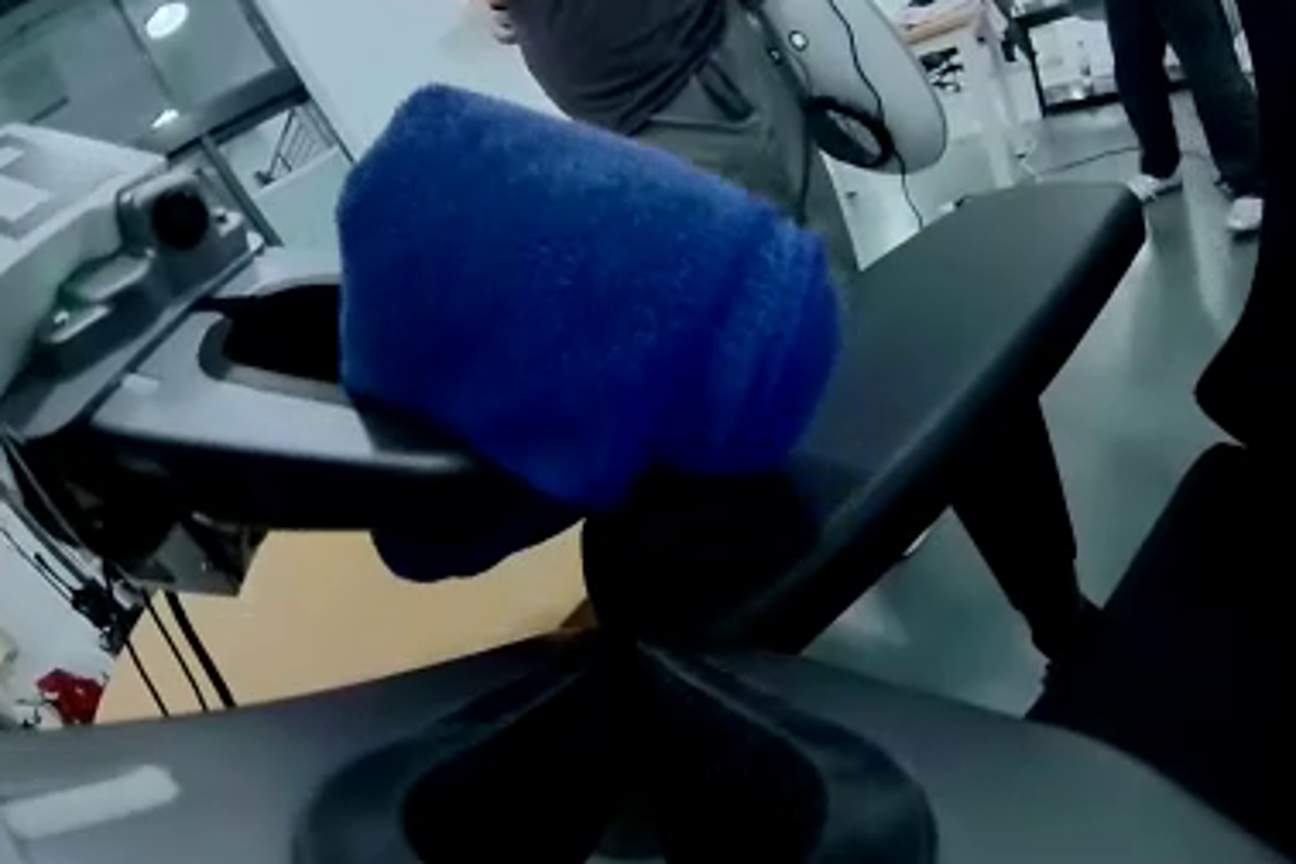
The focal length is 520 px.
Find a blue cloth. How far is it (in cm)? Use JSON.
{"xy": [557, 293], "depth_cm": 7.2}
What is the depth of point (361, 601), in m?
0.324
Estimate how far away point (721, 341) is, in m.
0.070
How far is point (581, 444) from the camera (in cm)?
7.9
